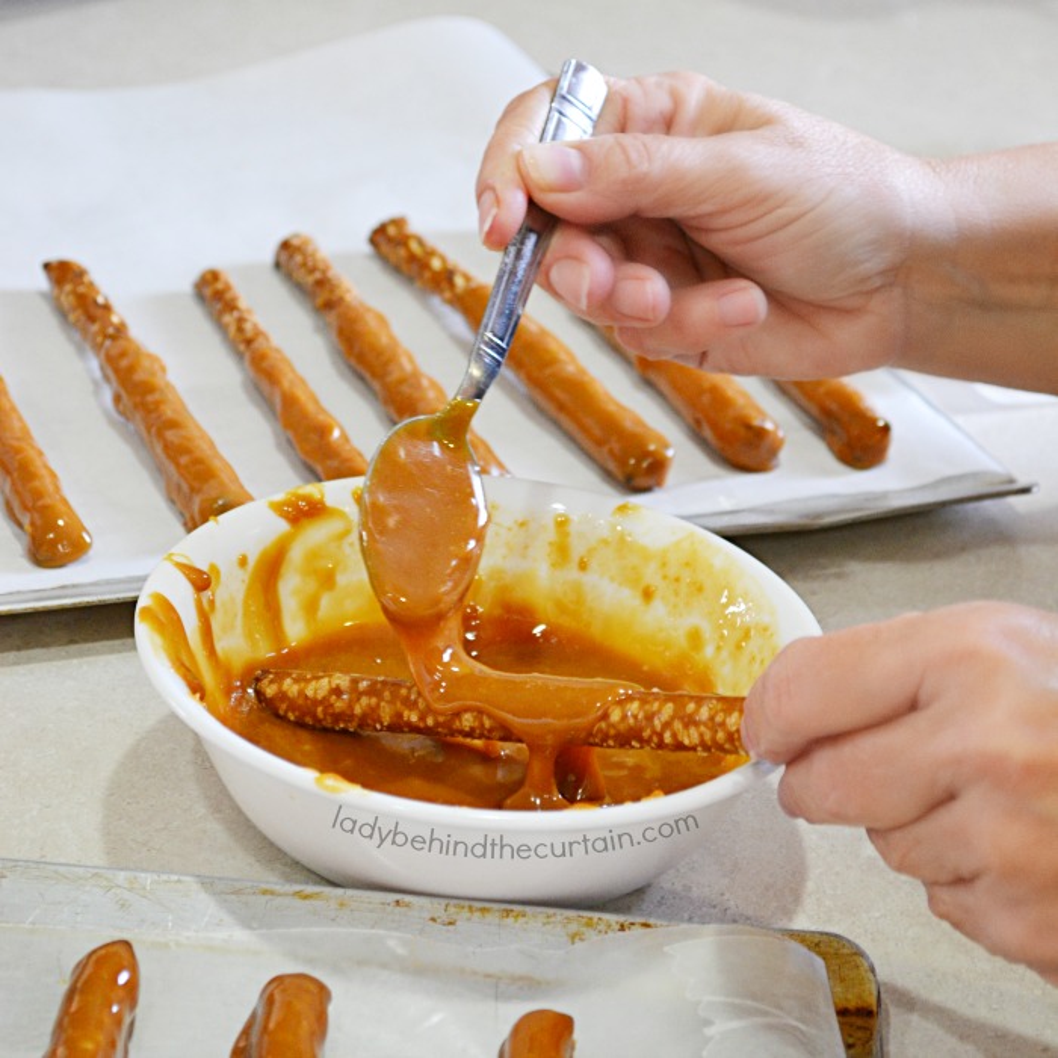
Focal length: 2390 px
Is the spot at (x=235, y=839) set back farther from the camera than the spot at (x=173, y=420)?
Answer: no
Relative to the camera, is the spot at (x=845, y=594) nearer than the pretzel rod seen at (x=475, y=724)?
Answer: no
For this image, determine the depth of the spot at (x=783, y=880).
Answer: 60.7 cm
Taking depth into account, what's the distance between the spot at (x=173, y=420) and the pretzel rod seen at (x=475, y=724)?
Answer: 22.3 cm
